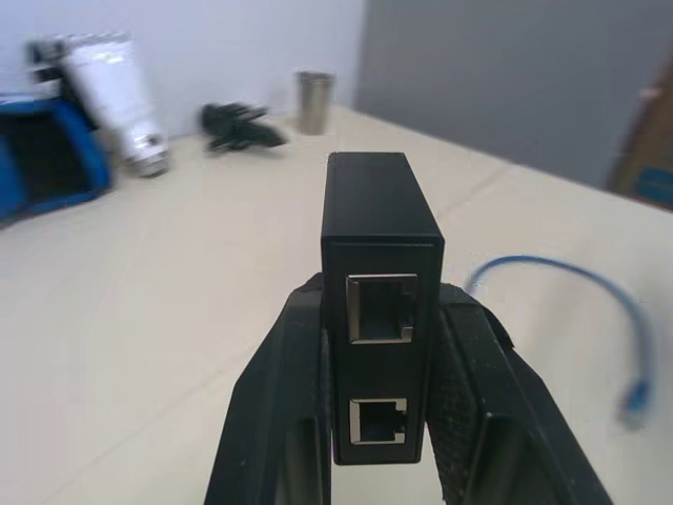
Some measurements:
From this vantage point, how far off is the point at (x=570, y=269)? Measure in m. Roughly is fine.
0.42 m
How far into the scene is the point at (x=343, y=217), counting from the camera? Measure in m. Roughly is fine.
0.08 m
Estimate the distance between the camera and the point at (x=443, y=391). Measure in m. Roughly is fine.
0.07 m
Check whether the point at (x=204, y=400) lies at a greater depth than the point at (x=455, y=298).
yes
